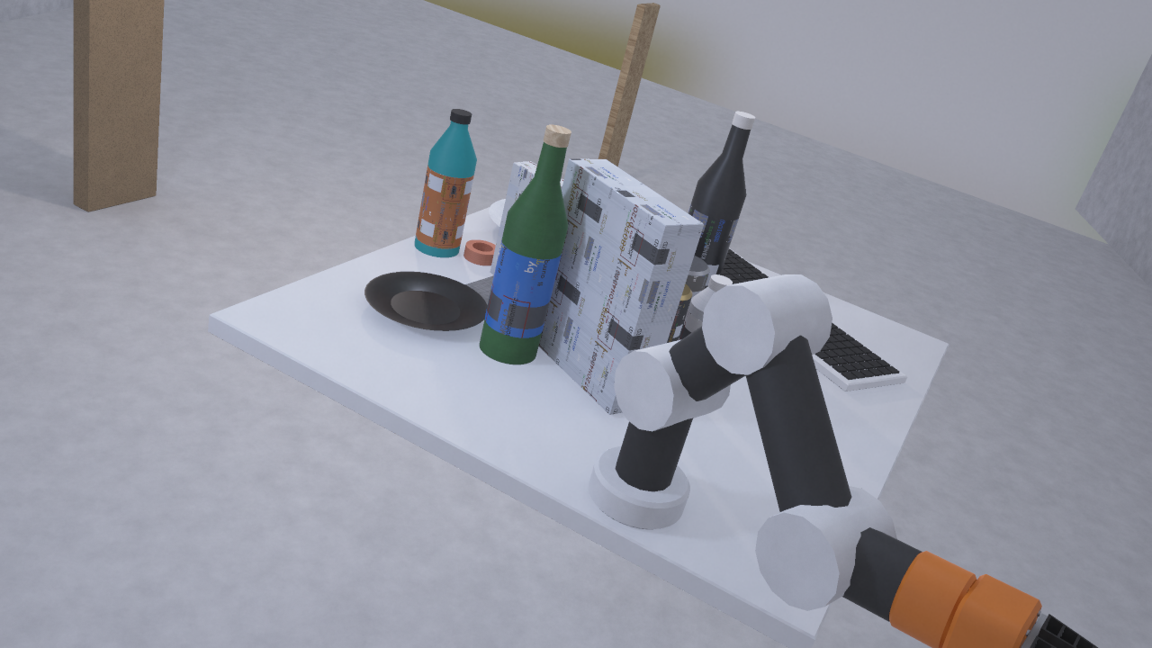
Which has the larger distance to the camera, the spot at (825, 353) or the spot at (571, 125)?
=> That's the spot at (571, 125).
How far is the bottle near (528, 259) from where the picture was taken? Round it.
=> Looks like 1.2 metres.
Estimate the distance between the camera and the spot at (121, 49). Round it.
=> I'd say 2.7 metres.
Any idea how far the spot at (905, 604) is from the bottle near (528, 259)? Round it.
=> Close to 0.6 metres.
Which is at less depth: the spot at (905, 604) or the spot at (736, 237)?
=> It's the spot at (905, 604).
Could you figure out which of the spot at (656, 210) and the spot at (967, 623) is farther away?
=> The spot at (656, 210) is further.
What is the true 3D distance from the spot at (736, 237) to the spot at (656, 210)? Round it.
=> Somewhere around 2.9 metres.
